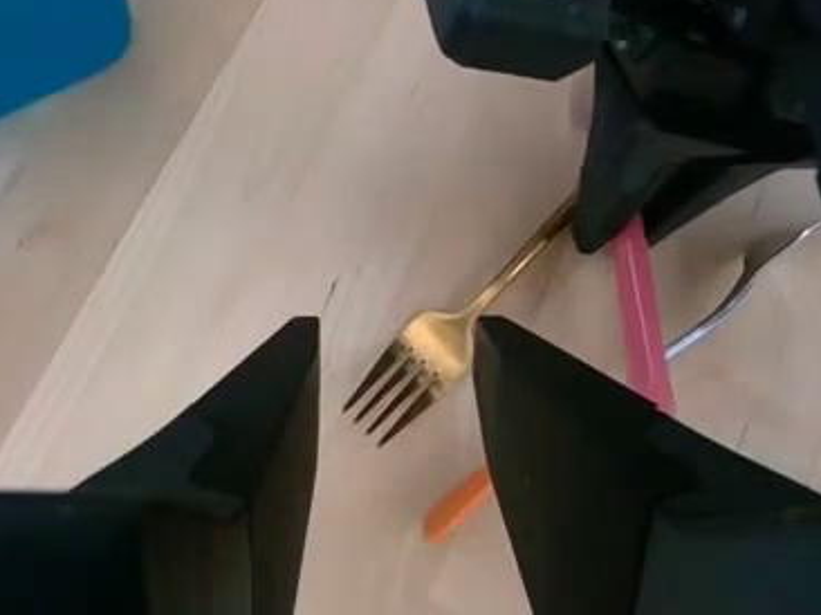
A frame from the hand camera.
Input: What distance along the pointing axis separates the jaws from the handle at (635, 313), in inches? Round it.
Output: 4 inches along the approach axis.
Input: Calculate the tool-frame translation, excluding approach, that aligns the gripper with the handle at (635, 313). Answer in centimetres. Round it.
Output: Move the gripper 8 centimetres right and 5 centimetres down.
